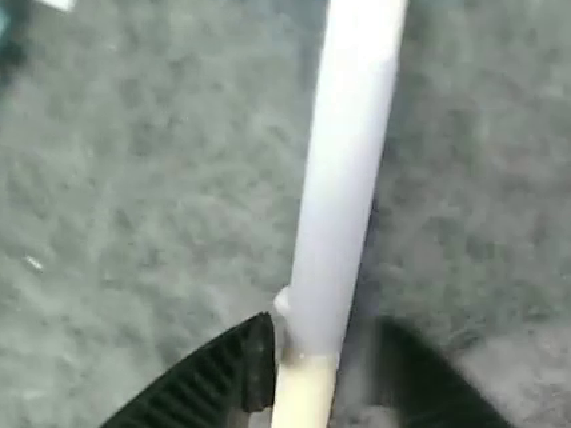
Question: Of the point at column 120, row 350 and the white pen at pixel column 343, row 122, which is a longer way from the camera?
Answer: The point at column 120, row 350 sits farther back.

